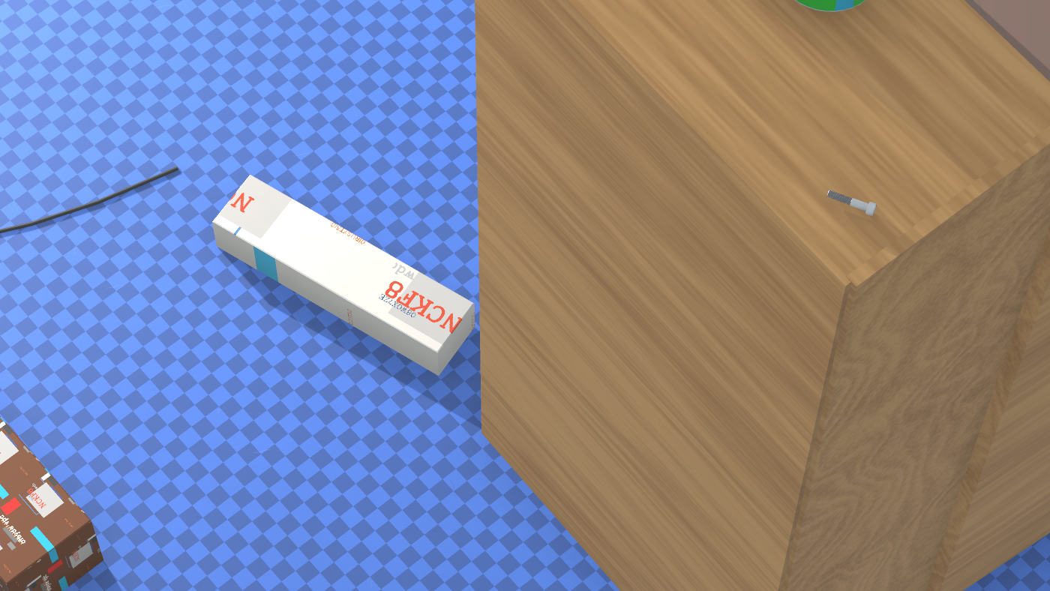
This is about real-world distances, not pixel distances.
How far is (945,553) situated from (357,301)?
451 mm

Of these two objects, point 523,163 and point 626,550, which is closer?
point 523,163

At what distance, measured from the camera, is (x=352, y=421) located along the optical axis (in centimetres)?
203.8

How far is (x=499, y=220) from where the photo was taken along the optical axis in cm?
173.3

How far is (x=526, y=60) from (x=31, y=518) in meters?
0.575

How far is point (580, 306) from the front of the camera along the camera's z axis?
170.4 cm

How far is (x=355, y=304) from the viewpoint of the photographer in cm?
204.0

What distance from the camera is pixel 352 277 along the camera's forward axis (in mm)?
2050

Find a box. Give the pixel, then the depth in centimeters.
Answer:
(344, 274), 205.1 centimeters

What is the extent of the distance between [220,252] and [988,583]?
0.597 metres

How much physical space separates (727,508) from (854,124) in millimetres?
354

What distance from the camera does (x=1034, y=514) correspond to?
1.931 meters

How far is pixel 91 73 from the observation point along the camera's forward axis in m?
2.173

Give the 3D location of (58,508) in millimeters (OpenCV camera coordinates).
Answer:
(-312, 142, 1930)

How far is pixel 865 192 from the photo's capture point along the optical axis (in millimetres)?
1397

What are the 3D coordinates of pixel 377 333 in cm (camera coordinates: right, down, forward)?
(-10.5, 2.7, 205.7)

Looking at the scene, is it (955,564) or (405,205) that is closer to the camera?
(955,564)

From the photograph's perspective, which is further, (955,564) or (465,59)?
(465,59)
